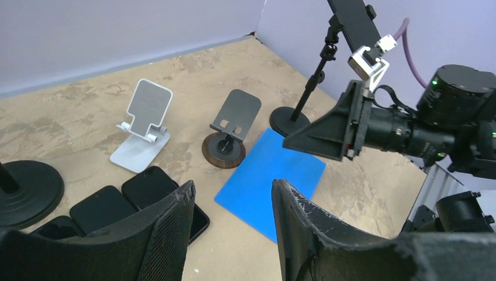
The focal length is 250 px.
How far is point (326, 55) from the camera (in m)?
0.495
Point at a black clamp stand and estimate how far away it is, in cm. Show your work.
Position in the image: (223, 147)
Edges: (217, 166), (247, 93)
Apparent size = √((247 - 217)² + (166 - 93)²) = 79 px
Real size ≈ 15.7 cm
Distance = focal length · real size / apparent size = 250 · 15.7 / 79 = 49.7 cm
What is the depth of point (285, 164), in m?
0.554
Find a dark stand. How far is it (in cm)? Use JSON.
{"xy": [31, 182], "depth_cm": 37.1}
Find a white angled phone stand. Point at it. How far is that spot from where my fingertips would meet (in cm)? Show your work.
Where the fingertips would meet: at (238, 185), depth ≈ 14.8 cm
White angled phone stand: at (135, 154), depth ≈ 46.2 cm
Ahead = object depth - fingertip depth = 46.2 - 14.8 = 31.4 cm
Right of the fingertips ≈ -20.7 cm
Down from the fingertips ≈ -0.3 cm
Total distance = √(ahead² + right² + down²) = √(31.4² + (-20.7)² + (-0.3)²) = 37.6 cm
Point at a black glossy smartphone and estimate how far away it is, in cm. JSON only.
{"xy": [150, 185], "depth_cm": 43.0}
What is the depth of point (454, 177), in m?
0.710
